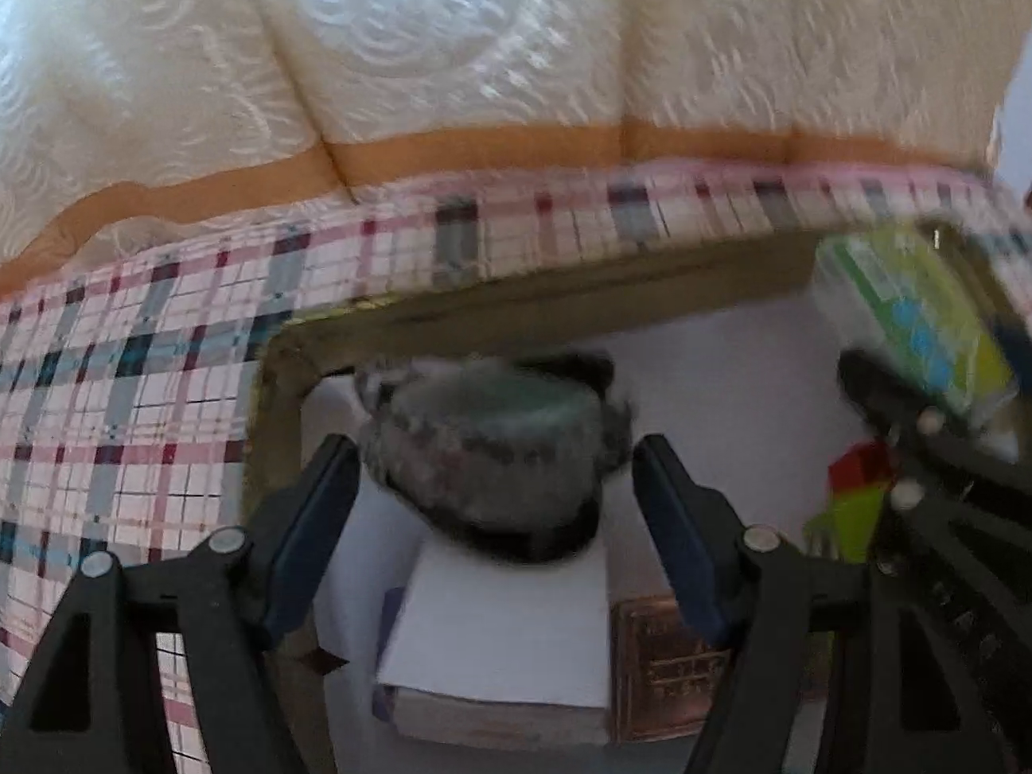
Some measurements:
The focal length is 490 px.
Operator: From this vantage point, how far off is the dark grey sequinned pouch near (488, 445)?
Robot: ~9.3 cm
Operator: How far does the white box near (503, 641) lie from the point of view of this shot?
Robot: ~7.9 cm
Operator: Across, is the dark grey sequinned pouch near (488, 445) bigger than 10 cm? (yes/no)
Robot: No
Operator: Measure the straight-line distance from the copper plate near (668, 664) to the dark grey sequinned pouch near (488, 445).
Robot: ~8.1 cm
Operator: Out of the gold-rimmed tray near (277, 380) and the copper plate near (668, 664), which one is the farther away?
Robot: The gold-rimmed tray
